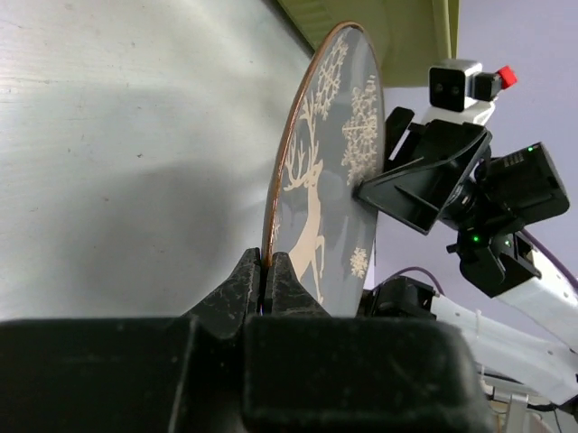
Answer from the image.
Find the plate and give the pixel.
(339,172)
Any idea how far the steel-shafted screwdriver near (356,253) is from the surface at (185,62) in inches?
I can't tell, because I don't see any steel-shafted screwdriver.
camera to the surface at (175,205) distance pls
Report lengths in inches.
10.3 in
ok so the surface at (36,282) and the surface at (136,246), which one is further away from the camera in this shot
the surface at (136,246)
